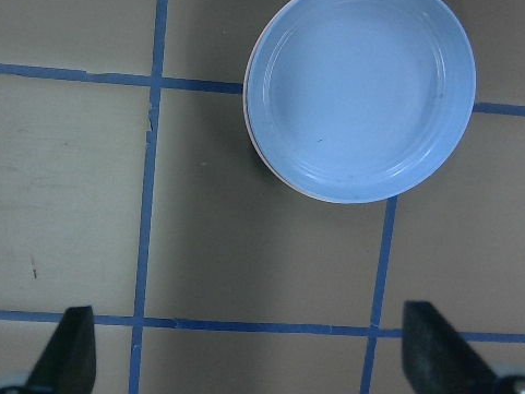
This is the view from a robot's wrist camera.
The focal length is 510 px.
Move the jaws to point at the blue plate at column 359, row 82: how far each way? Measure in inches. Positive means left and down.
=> -5.2, -2.7
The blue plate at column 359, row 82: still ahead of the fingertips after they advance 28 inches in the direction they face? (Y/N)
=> N.
